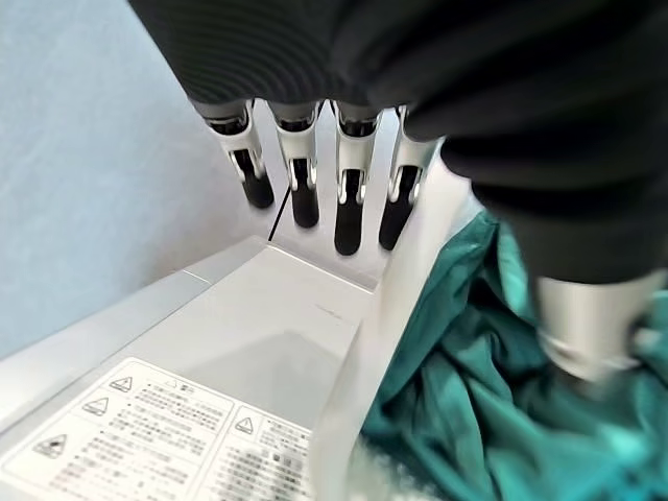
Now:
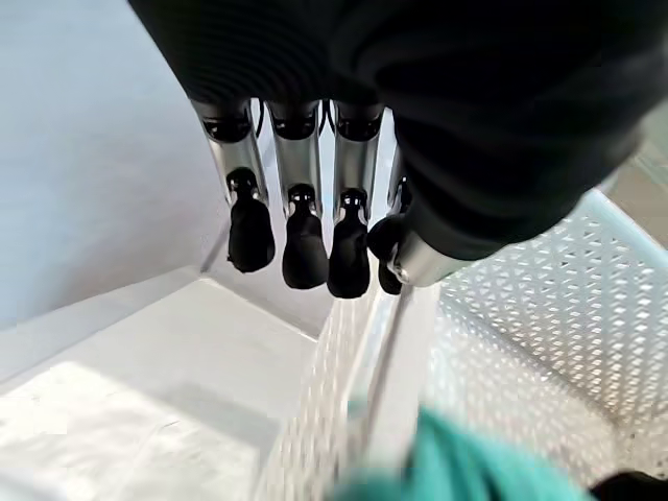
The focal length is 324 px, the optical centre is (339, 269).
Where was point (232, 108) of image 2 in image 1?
on the gripper
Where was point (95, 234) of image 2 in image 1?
[170, 216]
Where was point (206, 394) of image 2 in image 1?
[289, 378]
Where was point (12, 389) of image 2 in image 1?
[91, 396]
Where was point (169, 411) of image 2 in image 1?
[253, 403]
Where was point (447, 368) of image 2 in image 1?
hidden
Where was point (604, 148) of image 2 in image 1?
on the gripper
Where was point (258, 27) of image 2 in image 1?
on the gripper
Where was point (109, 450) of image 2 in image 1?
[193, 457]
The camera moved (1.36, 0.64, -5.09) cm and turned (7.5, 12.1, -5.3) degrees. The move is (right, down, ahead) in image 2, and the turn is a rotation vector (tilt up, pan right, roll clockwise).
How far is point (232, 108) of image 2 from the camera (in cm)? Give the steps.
Same point in image 1: it moves with the camera, so can't triangulate
Depth ≈ 8.3 cm
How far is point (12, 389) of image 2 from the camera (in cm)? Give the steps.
Same point in image 1: (91, 396)
Lens distortion: small
Corrected for the turn = (91, 396) rotated by (-7.5, -12.1, 5.3) degrees = (-83, 451)
Parallax in x = -83 - 12 = -95 px
Pixels from centre = -83 - 339 = -422 px
Depth = (focal length · move right - pixels from centre · move ahead) / parallax = (324 · 1.36 - (-422) · (-5.09)) / (-95) = (440.64 - 2147.98) / (-95) = -1707.34 / (-95) = 18.0 cm
